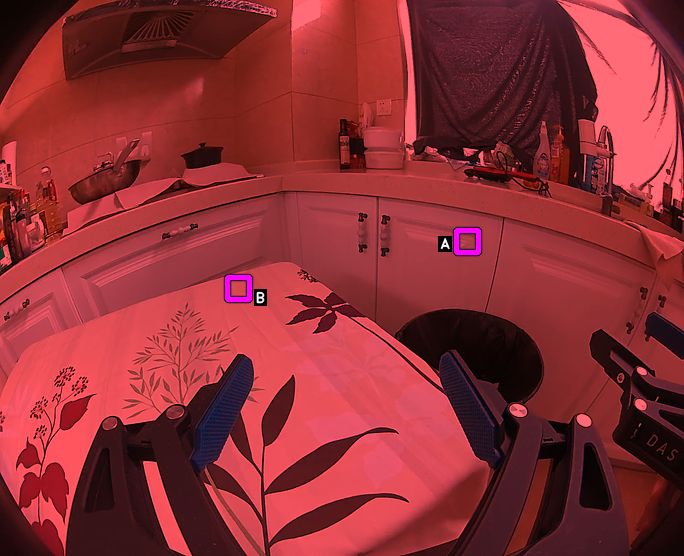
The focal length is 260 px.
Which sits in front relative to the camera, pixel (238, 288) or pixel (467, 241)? pixel (238, 288)
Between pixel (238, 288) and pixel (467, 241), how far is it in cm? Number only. 52.0
